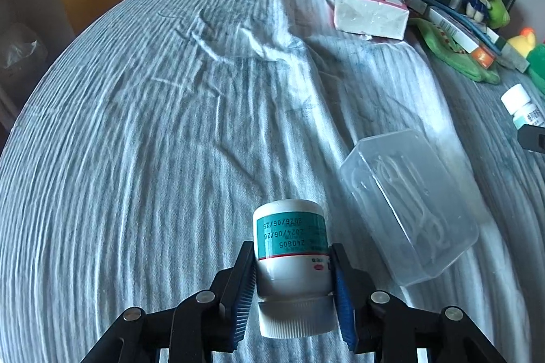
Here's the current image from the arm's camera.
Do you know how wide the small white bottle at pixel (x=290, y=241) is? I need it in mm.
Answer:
30 mm
